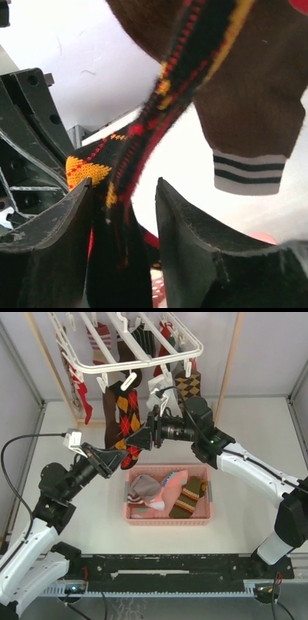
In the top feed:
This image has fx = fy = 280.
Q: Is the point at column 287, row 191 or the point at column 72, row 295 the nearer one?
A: Going with the point at column 72, row 295.
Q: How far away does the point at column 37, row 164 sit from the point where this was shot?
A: 6.7 inches or so.
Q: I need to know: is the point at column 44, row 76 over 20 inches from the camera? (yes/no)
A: No.
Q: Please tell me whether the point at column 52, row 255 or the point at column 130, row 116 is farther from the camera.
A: That's the point at column 130, row 116.
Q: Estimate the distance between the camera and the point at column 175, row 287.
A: It's roughly 3.5 inches from the lens.
